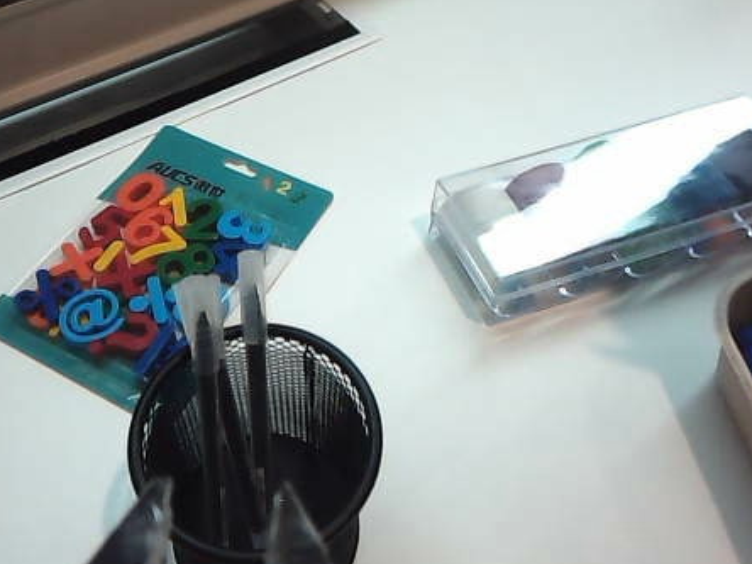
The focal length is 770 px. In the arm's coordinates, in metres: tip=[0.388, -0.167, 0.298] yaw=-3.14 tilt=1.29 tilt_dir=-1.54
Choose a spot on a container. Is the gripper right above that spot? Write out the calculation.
Container: pixel (254, 468)
Going straight down, the gripper lands: below the picture
Gap right in the picture ~ -0.025 m
Gap up in the picture ~ 0.104 m
Picture right, in the arm's axes = (cos(yaw), sin(yaw)) = (cos(-3.14), sin(-3.14)) = (-1.000, -0.002)
Picture up, in the arm's axes = (-sin(yaw), cos(yaw)) = (0.002, -1.000)
Move = gap right * picture right + gap up * picture up = -0.025 * (-1.000, -0.002) + 0.104 * (0.002, -1.000) = (0.025, -0.104) m
Target = tip + move = (0.388, -0.167) + (0.025, -0.104) = (0.413, -0.271) m
Distance to move = sqrt(0.025**2 + (-0.104)**2) = 0.107 m
Lined up (within 0.02 m)? 0.107 >= 0.02, so no
